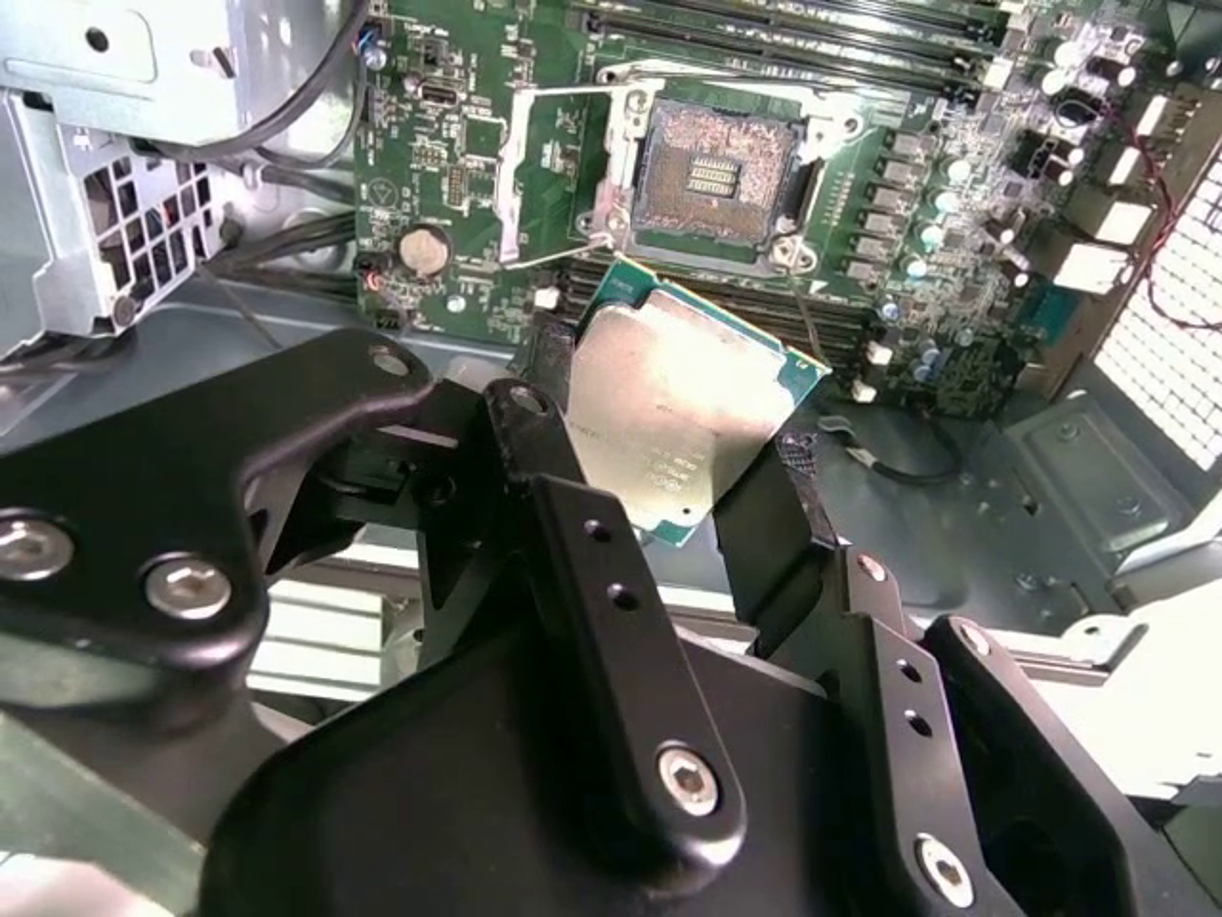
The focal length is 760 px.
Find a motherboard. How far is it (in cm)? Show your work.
Position in the image: (902, 182)
Opposite edges: (359, 208), (1159, 208)
Size in pixels = 1159 − 359 = 800 px
True size ≈ 31.0 cm
Distance = focal length × true size ÷ size in pixels = 760 × 31.0 ÷ 800 = 29.4 cm
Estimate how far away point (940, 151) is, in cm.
29.3
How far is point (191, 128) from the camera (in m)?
0.219
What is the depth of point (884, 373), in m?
0.348
